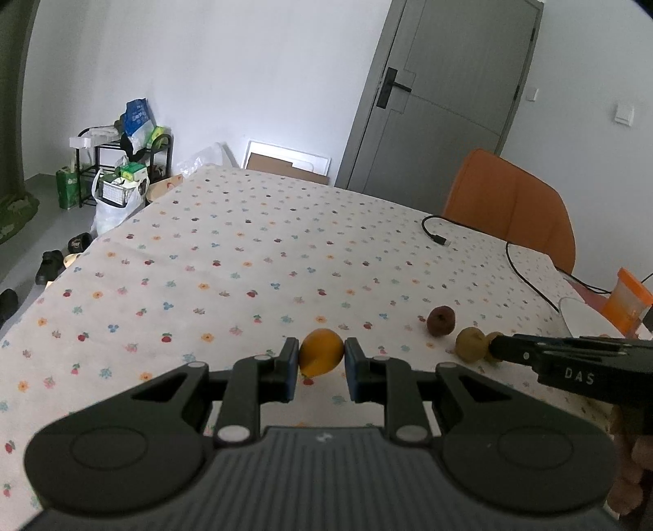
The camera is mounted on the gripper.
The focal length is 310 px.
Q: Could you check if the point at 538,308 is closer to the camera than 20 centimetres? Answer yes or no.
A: No.
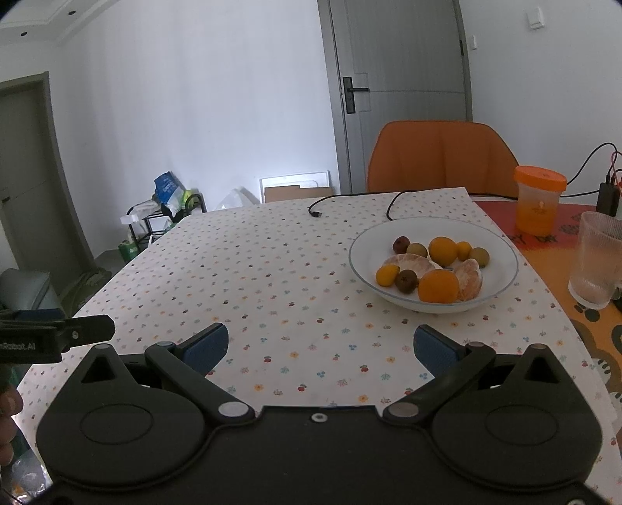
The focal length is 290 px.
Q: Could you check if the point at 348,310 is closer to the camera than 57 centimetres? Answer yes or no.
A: Yes.
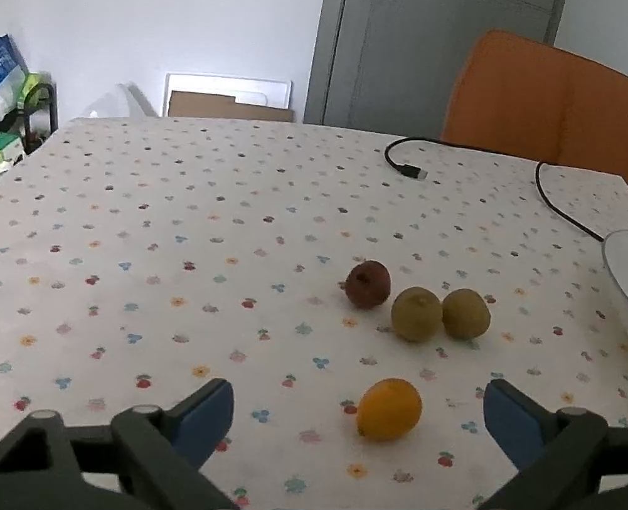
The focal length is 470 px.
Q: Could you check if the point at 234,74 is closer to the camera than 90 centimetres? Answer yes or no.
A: No.
